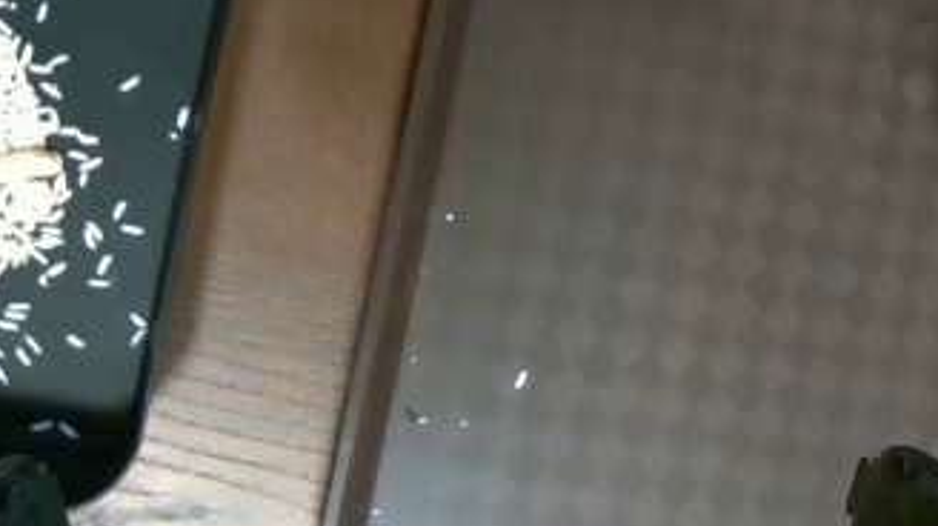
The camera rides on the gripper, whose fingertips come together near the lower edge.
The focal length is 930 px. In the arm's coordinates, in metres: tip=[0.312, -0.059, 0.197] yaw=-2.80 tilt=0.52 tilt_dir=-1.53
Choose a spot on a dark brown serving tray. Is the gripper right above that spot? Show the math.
Dark brown serving tray: at (710, 270)
Going straight down, the gripper lands at: (342, 304)
Error right in the image ≈ 0.124 m
Error up in the image ≈ 0.011 m
Image right, in the arm's axes = (cos(yaw), sin(yaw)) = (cos(-2.80), sin(-2.80)) = (-0.942, -0.335)
Image up, in the arm's axes = (-sin(yaw), cos(yaw)) = (0.335, -0.942)
Move = error right · image right + error up · image up = 0.124 · (-0.942, -0.335) + 0.011 · (0.335, -0.942) = (-0.113, -0.052) m
New position = tip + move = (0.312, -0.059) + (-0.113, -0.052) = (0.199, -0.111) m
Length of the move = √((-0.113)² + (-0.052)²) = 0.124 m
Lined up (within 0.02 m)? 0.124 ≥ 0.02, so no
